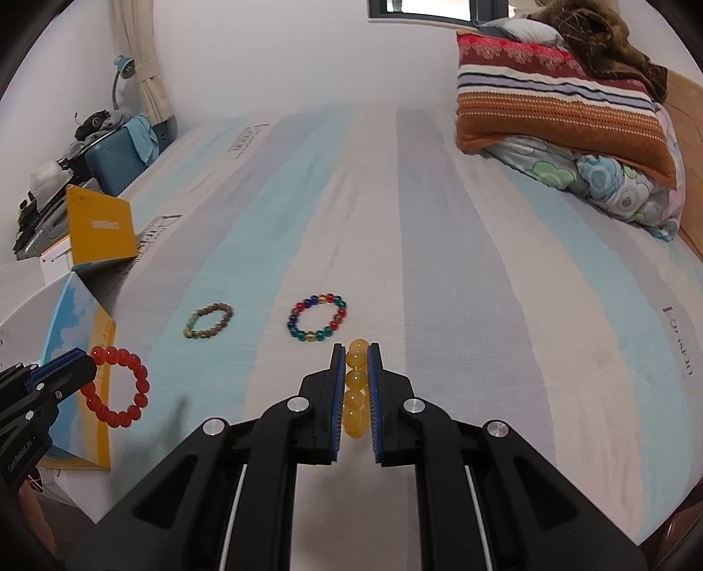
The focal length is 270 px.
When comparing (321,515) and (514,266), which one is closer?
(321,515)

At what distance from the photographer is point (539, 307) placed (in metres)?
0.285

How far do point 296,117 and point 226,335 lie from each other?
937 millimetres

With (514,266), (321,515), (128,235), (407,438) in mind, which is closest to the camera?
(407,438)

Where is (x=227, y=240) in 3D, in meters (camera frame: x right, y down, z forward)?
(-0.218, -0.075, 0.410)

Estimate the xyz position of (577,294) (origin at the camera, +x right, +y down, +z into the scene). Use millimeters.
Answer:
(311, 13, 293)

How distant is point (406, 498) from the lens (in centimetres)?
16.5

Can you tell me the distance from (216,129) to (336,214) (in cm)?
89.4

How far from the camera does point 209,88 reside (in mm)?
826

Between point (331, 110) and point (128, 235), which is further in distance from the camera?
point (331, 110)

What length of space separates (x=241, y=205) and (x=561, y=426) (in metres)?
0.615

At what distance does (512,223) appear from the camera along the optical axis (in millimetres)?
419

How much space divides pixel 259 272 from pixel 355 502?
0.296m

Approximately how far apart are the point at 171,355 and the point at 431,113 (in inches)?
41.31

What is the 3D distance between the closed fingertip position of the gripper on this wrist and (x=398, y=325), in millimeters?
157

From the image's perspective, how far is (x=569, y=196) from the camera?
522mm

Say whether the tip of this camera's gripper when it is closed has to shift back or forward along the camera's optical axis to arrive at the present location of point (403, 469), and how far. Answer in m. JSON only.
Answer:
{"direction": "forward", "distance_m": 0.052}

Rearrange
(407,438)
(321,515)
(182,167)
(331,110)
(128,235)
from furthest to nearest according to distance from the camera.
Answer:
(331,110), (182,167), (128,235), (321,515), (407,438)

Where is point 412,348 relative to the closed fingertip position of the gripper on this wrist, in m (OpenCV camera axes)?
(0.052, 0.026, 0.131)

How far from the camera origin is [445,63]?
2.437ft

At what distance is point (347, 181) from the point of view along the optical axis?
0.536m

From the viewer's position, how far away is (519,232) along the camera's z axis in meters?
0.398

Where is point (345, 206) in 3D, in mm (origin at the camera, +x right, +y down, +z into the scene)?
(-23, -141, 465)

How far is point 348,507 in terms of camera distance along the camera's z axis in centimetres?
16.1

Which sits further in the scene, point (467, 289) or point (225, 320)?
point (467, 289)

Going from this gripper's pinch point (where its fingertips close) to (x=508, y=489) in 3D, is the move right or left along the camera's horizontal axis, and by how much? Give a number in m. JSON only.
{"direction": "right", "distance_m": 0.032}

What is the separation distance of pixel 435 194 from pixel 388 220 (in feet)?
0.458
